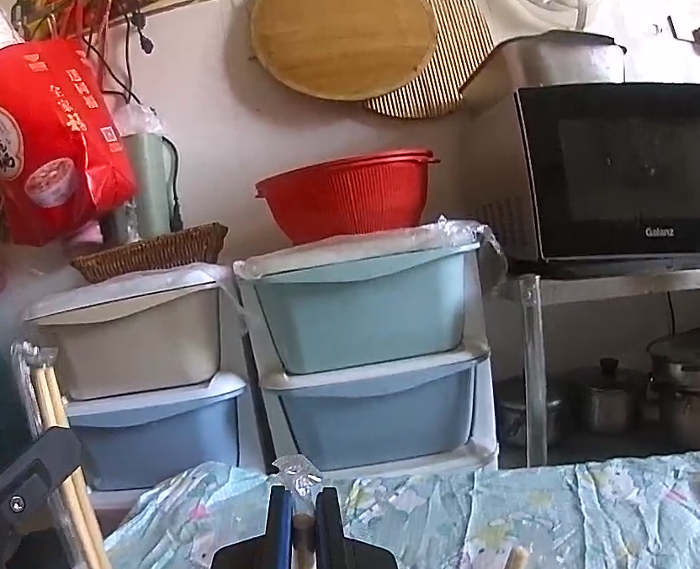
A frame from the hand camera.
- the spot at (550, 472) observed depth: 56 centimetres
- the spot at (18, 408) depth from viewpoint: 97 centimetres
- distance between the spot at (18, 408) and the spot at (25, 93): 69 centimetres
- less depth (the spot at (25, 93) vs the spot at (283, 146)): the spot at (25, 93)
- estimated depth of the spot at (357, 354): 72 centimetres
- measured distance the spot at (275, 443) to the spot at (550, 472): 43 centimetres
- the spot at (128, 148) depth: 93 centimetres
- the spot at (275, 443) range from camera: 78 centimetres
